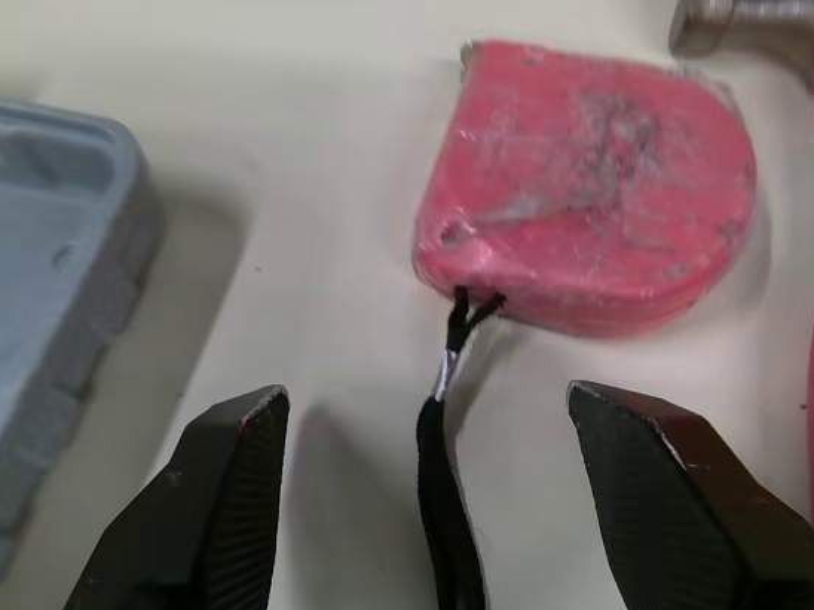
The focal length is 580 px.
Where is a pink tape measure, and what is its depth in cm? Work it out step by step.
Position in the image: (588, 178)
Opposite edges: (440, 151), (744, 238)
Size in the image = sqrt((744 - 440)^2 + (238 - 151)^2) = 316 px
Physical size ≈ 6.0 cm
Depth = focal length * physical size / size in the image = 580 * 6.0 / 316 = 11.0 cm
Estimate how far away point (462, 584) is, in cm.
9.6
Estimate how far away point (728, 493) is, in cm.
6.3
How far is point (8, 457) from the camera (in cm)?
9.7
